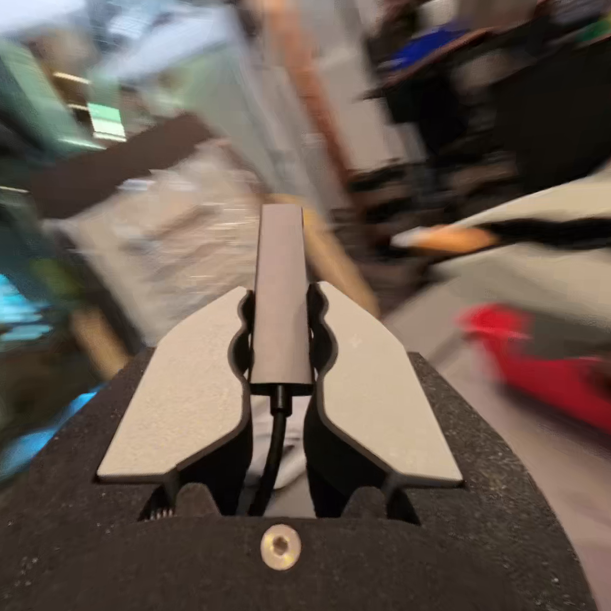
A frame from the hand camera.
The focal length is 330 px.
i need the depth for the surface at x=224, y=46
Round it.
Its depth is about 3.7m.
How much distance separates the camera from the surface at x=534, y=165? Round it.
Roughly 1.2m from the viewpoint.
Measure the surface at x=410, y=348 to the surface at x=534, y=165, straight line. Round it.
Best guess: 1.0m.
